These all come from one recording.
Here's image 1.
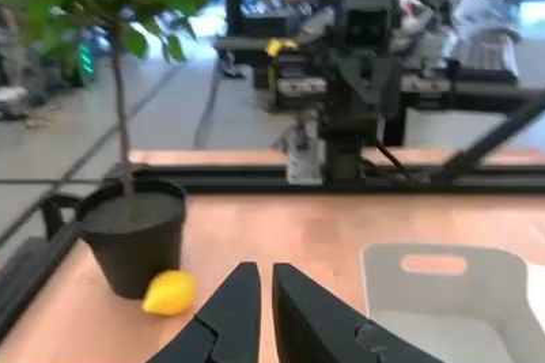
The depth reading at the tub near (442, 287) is 413 mm.
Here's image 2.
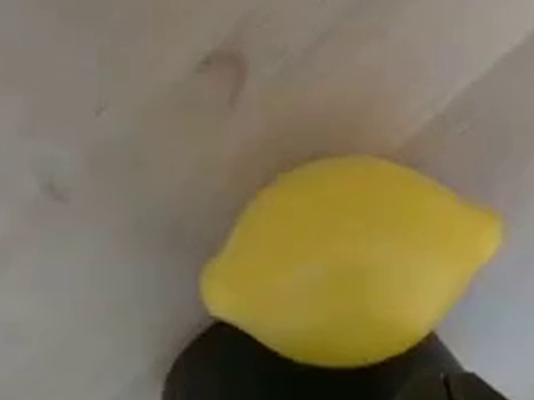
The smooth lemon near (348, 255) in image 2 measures 44 mm across.
